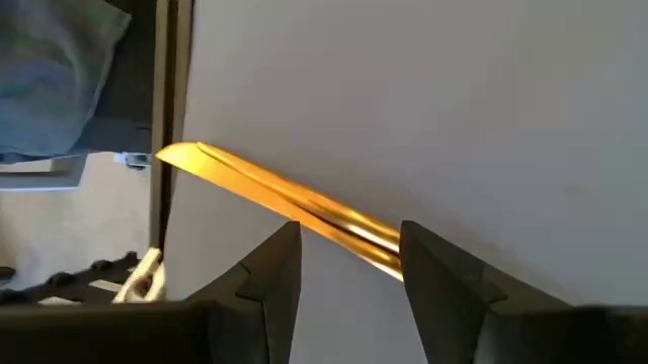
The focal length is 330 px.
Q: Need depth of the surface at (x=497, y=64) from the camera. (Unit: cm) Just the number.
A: 11.5
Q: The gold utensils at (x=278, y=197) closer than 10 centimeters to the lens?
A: No
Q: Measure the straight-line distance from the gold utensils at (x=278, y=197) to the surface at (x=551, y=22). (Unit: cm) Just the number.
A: 11.5
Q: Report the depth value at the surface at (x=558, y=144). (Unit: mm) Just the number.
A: 110
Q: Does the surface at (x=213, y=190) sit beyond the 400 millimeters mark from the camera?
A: No
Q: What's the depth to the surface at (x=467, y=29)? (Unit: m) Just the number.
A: 0.118
